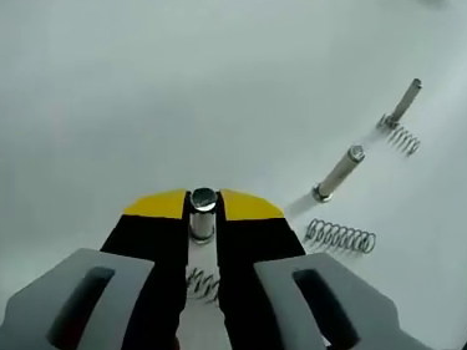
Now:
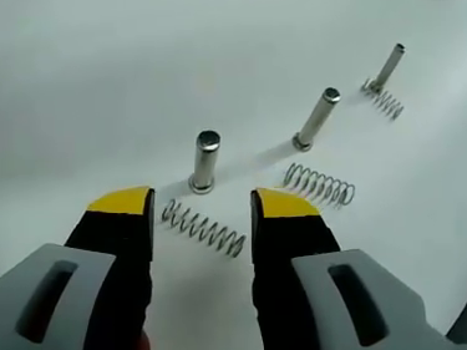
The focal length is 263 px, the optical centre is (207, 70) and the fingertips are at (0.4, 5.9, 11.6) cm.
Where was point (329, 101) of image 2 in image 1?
[354, 159]
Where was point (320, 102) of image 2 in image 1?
[344, 160]
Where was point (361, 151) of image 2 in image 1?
[380, 195]
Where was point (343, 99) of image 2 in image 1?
[365, 151]
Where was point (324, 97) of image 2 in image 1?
[349, 155]
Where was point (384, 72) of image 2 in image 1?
[399, 108]
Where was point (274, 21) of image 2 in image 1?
[284, 55]
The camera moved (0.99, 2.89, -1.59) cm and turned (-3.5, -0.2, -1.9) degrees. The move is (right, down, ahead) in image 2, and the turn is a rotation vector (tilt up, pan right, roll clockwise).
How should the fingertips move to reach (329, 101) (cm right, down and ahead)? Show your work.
Match in image 1: (354, 159)
Lens distortion: too large to triangulate
Estimated depth ≈ 15.1 cm
Right of the camera ≈ 7.6 cm
Down from the camera ≈ 1.9 cm
Offset = (right, down, depth) − fingertips = (7.6, 1.9, 15.1) − (0.4, 5.9, 11.6) = (7.2, -4.0, 3.5) cm
Is that point where the fingertips would close? no
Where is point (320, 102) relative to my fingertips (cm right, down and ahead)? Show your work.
Match in image 1: (344, 160)
Lens distortion: too large to triangulate
Estimated depth ≈ 15.7 cm
Right of the camera ≈ 7.3 cm
Down from the camera ≈ 2.1 cm
Offset = (right, down, depth) − fingertips = (7.3, 2.1, 15.7) − (0.4, 5.9, 11.6) = (6.9, -3.8, 4.1) cm
Is that point where the fingertips would close? no
